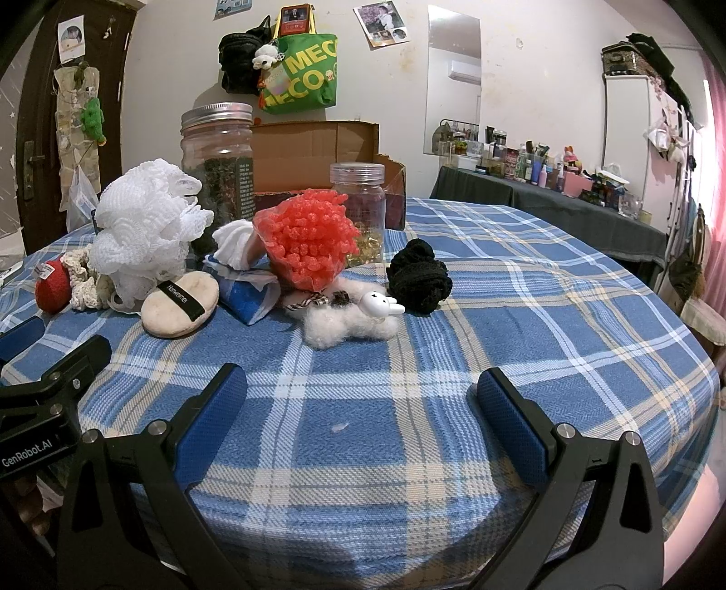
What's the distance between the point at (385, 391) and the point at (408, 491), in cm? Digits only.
4.3

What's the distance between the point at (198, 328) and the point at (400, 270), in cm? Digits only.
12.0

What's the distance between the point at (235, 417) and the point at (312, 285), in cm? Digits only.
7.4

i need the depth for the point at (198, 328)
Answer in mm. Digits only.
134

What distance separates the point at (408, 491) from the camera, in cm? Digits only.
6.7

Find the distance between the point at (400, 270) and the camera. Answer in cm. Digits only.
16.2

